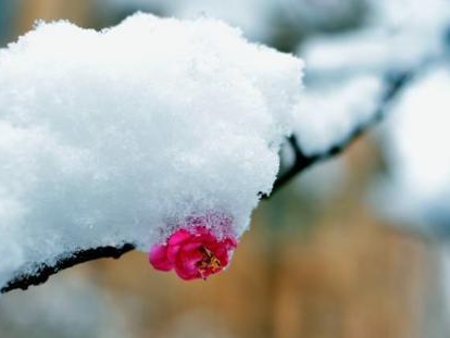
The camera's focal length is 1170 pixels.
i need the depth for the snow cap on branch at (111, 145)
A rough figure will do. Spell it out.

two hundred ninety-eight millimetres

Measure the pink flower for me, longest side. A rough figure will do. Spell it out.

twenty-two millimetres

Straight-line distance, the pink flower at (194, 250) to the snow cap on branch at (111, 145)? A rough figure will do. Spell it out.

thirty-four millimetres

